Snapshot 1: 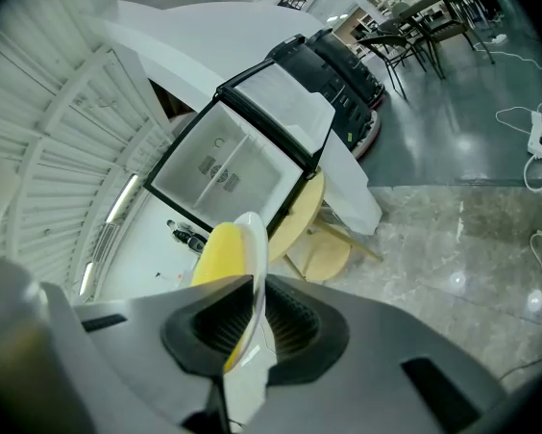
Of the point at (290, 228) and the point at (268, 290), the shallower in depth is the point at (268, 290).
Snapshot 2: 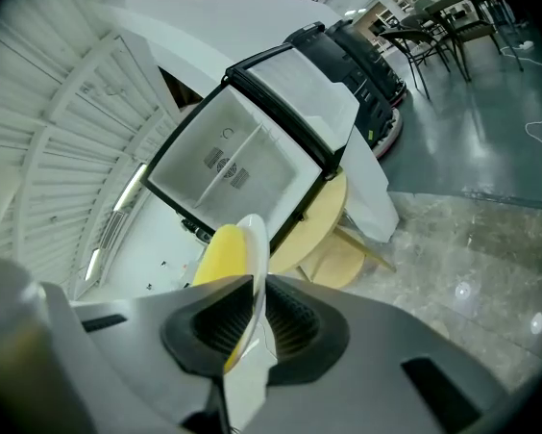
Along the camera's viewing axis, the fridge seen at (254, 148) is fifty-nine centimetres out.
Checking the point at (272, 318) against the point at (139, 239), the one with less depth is the point at (272, 318).
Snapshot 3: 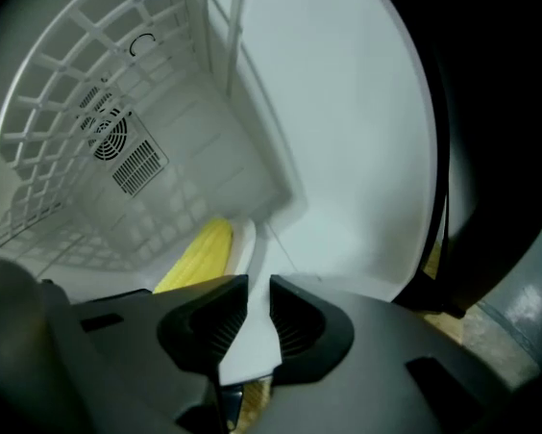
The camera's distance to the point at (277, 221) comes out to nineteen centimetres.
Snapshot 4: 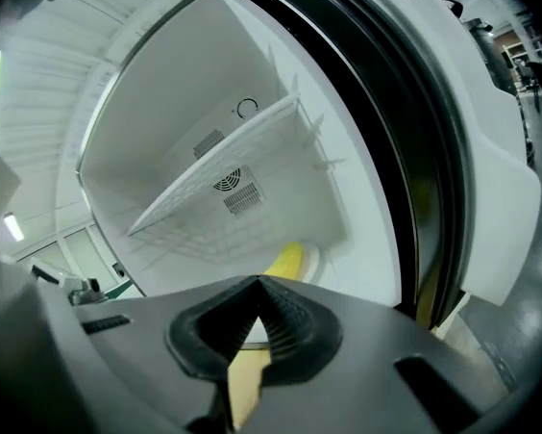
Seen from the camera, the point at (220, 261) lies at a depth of forty-one centimetres.
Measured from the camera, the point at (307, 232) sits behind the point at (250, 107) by eight centimetres.
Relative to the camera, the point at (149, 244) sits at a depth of twenty-four centimetres.
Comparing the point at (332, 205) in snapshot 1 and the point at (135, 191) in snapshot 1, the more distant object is the point at (135, 191) in snapshot 1.
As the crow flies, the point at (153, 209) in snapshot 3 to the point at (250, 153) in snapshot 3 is eighteen centimetres.
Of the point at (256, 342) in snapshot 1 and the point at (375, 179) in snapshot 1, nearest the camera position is the point at (375, 179) in snapshot 1.
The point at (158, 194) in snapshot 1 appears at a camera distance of thirty-nine centimetres.
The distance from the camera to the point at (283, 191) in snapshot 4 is thirty-two centimetres.
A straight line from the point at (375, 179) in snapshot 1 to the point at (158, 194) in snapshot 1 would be one hundred fourteen centimetres long.
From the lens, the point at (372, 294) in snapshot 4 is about sixteen centimetres away.
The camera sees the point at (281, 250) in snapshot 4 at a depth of thirty-seven centimetres.
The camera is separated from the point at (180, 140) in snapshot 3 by seventeen centimetres.
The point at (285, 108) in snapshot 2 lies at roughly thirty-five centimetres from the camera.
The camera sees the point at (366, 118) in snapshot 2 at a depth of seventy-seven centimetres.
